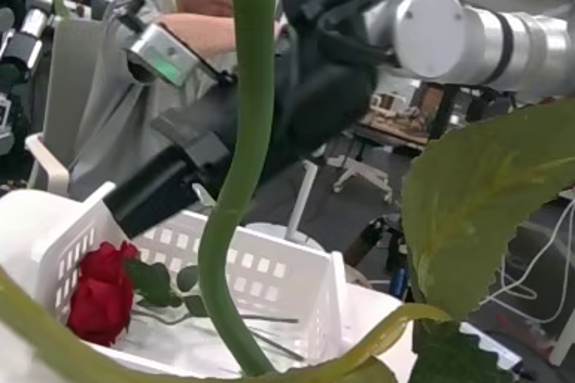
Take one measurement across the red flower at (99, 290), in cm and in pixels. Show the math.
Physical size ≈ 6.4 cm
Edge pixels: (77, 286), (132, 297)
Size in pixels = √((132 − 77)² + (297 − 286)²) = 56 px
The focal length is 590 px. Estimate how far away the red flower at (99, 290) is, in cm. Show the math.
Depth = focal length × physical size / size in pixels = 590 × 6.4 / 56 = 67.4 cm
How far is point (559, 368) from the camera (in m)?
2.663
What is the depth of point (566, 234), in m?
4.100
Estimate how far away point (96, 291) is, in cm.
67.0
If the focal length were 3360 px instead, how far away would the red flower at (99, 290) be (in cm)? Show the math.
Depth = focal length × physical size / size in pixels = 3360 × 6.4 / 56 = 384.0 cm
